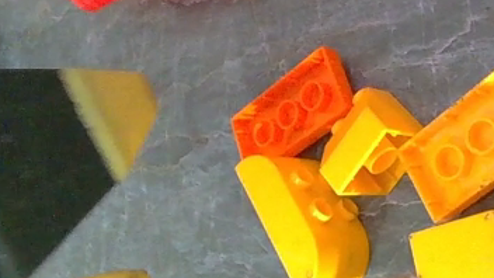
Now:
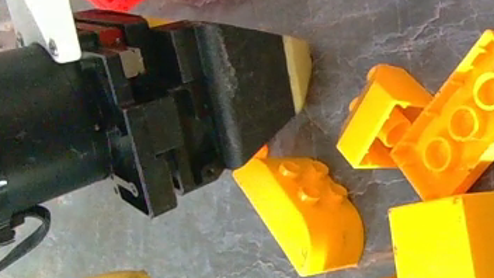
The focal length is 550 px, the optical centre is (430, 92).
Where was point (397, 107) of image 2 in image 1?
moved
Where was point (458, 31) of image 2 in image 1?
[491, 46]
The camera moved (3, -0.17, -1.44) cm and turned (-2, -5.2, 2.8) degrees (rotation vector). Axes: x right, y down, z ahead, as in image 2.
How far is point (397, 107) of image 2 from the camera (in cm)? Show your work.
Same point in image 1: it moved, so can't triangulate
Depth ≈ 20.5 cm
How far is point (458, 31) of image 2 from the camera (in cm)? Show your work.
Same point in image 1: (491, 46)
Lens distortion: small
Without the rotation = (491, 46) rotated by (2, 5.2, -2.8) degrees = (540, 22)
Disparity in x = 540 - 458 = 82 px
Pixels from centre = 540 - 430 = 110 px
Depth = (focal length · move right - pixels from centre · move ahead) / disparity = (550 · 3 - 110 · (-1.44)) / 82 = (1650 - (-158.4)) / 82 = 1808.4 / 82 = 22.1 cm
